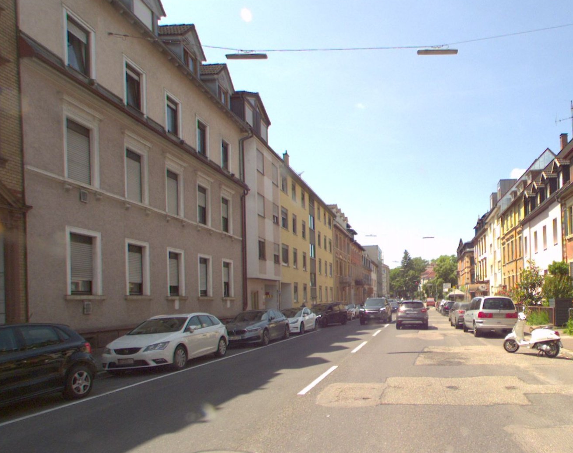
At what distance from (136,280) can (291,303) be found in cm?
1822

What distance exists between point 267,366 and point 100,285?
272 inches

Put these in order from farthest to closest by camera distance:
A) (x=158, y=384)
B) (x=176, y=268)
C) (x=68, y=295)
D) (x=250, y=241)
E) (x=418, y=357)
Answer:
(x=250, y=241) → (x=176, y=268) → (x=68, y=295) → (x=418, y=357) → (x=158, y=384)

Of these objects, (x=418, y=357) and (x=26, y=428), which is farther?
(x=418, y=357)

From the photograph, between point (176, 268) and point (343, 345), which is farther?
point (176, 268)

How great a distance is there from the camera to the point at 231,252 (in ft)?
80.9

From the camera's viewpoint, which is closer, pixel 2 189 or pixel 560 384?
pixel 560 384

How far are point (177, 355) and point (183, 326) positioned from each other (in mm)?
1030

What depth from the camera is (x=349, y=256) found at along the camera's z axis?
202ft

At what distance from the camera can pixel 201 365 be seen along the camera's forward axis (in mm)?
12461

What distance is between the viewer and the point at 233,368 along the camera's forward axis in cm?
1109

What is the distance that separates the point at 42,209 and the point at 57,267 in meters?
1.58

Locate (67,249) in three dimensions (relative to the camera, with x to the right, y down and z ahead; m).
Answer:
(-5.99, 0.80, 14.46)

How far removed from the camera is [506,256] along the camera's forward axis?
40.7 meters

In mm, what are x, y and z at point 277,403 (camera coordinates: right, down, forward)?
(-142, 2627, 6360)

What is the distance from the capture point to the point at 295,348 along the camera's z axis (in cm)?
1544

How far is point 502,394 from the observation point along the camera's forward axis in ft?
19.4

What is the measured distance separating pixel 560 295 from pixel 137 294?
18.1 metres

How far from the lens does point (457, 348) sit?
40.5 ft

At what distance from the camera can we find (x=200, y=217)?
73.1 ft

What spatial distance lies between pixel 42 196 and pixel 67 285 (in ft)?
8.06

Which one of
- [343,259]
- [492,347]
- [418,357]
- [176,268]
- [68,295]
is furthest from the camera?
[343,259]

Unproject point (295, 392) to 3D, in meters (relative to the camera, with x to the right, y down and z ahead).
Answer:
(0.15, 2.85, 7.33)
